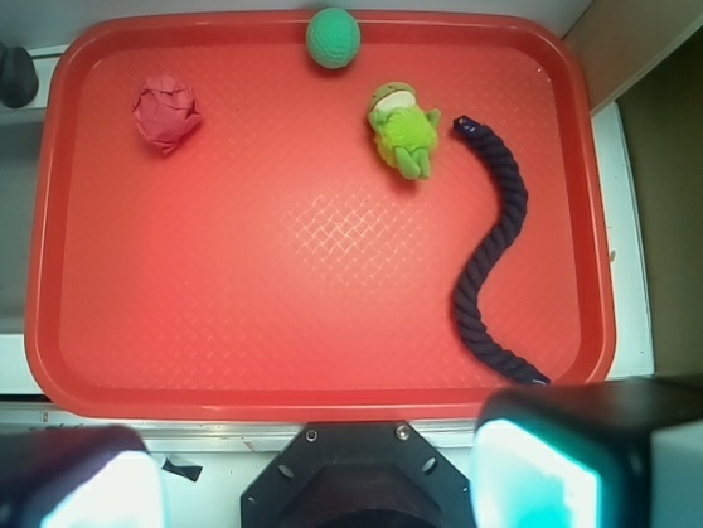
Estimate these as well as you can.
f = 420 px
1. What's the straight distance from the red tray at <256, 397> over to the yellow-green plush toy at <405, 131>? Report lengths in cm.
20.8cm
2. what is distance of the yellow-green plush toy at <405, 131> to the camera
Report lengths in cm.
29.0cm
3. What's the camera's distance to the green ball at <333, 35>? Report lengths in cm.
30.0cm
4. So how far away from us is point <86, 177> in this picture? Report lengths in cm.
29.4cm
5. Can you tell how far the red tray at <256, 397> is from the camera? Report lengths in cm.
27.5cm
